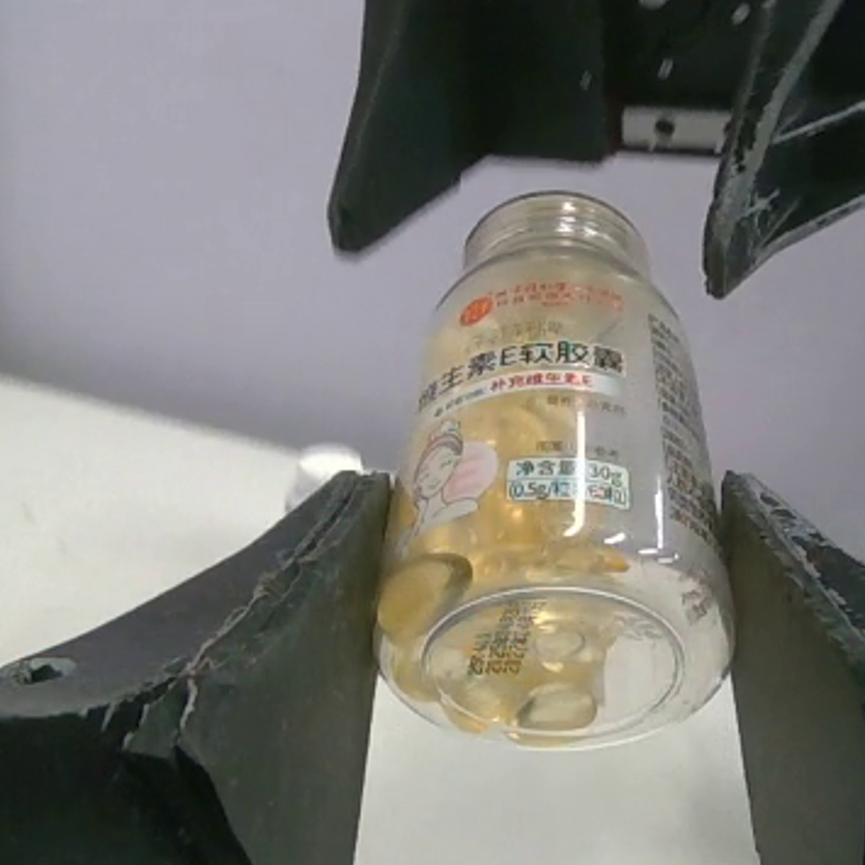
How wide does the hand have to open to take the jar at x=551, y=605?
4.5 cm
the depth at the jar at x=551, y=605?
11.7 cm
